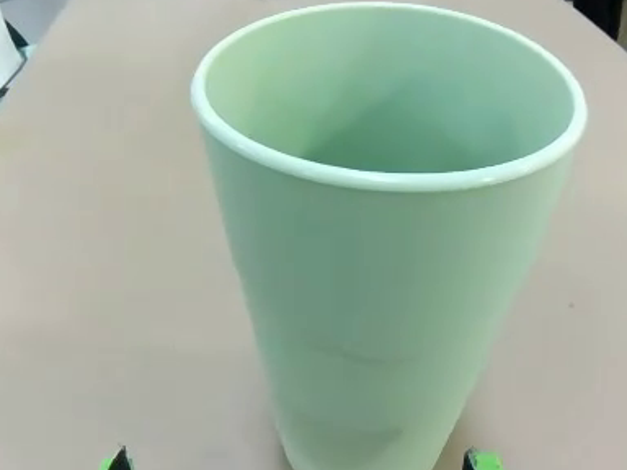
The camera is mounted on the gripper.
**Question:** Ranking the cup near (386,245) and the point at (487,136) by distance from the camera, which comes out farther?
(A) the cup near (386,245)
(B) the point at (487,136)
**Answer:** (B) the point at (487,136)

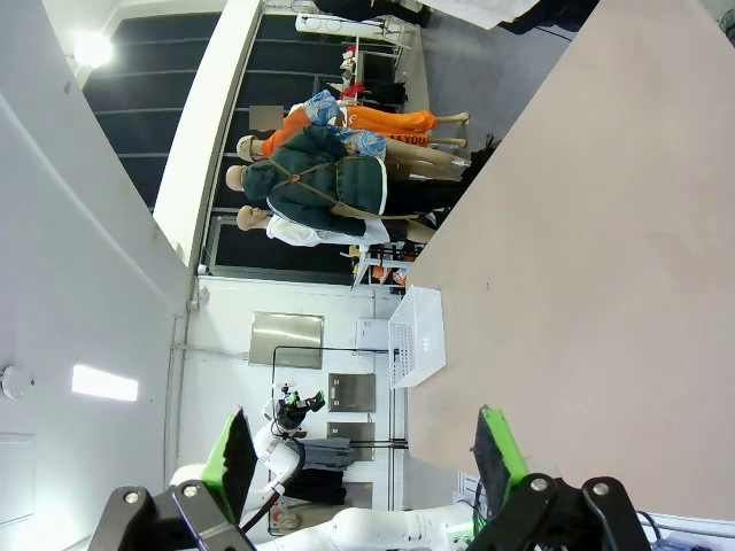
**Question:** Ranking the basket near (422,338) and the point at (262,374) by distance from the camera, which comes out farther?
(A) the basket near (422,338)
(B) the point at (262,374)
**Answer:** (B) the point at (262,374)

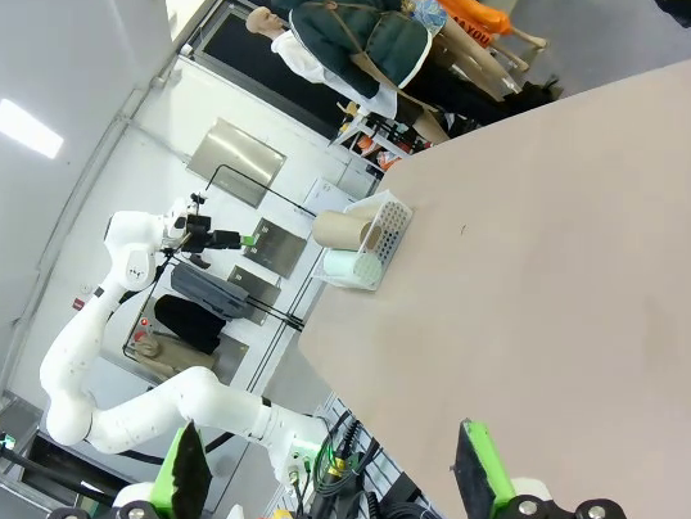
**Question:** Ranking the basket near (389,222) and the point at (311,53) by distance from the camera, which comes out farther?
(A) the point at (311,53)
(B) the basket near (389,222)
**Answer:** (A) the point at (311,53)

